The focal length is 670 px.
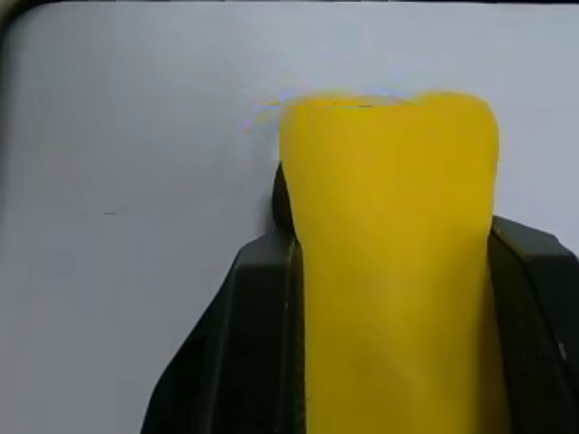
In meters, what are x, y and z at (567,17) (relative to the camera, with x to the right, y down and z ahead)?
(0.052, -0.037, 0.122)

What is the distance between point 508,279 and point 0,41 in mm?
93

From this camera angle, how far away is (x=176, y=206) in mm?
108

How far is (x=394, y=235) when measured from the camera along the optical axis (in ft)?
0.304

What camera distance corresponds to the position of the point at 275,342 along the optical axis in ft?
0.226

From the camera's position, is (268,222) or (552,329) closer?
(552,329)

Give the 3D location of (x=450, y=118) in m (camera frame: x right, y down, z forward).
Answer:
(0.025, -0.015, 0.102)

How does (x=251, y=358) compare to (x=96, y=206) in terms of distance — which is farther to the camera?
(x=96, y=206)

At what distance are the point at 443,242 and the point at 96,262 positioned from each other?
5.2 centimetres

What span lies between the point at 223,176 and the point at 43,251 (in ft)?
0.097

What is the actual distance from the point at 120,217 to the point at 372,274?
0.041 metres

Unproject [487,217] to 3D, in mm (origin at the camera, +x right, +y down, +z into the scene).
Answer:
(28, 0, 95)

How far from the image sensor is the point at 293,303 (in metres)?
0.078

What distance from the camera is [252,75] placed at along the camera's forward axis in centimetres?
11.5

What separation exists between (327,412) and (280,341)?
19mm

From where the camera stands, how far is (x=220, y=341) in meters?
0.070

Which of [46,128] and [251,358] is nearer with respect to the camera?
[251,358]

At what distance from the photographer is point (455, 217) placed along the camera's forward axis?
0.094m

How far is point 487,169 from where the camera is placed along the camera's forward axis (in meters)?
0.099

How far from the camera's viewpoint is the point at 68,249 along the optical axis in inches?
4.08

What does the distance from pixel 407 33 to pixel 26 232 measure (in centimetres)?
7.2
